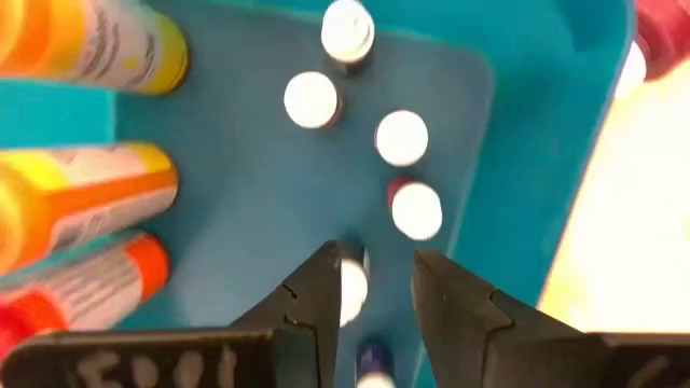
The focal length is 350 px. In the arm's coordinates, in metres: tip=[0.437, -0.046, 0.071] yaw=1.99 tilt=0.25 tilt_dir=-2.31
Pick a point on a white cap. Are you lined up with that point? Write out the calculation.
White cap: at (401, 130)
Going straight down, the gripper lands at: (382, 223)
Offset right in the picture: about 0.007 m
Offset up in the picture: about 0.041 m
Picture right, in the arm's axes = (cos(yaw), sin(yaw)) = (cos(1.99), sin(1.99)) = (-0.407, 0.913)
Picture up, in the arm's axes = (-sin(yaw), cos(yaw)) = (-0.913, -0.407)
Move = offset right * picture right + offset up * picture up = 0.007 * (-0.407, 0.913) + 0.041 * (-0.913, -0.407) = (-0.040, -0.010) m
Target = tip + move = (0.437, -0.046) + (-0.040, -0.010) = (0.397, -0.056) m
Distance to move = sqrt((-0.040)^2 + (-0.010)^2) = 0.041 m
Lined up (within 0.02 m)? 0.041 >= 0.02, so no
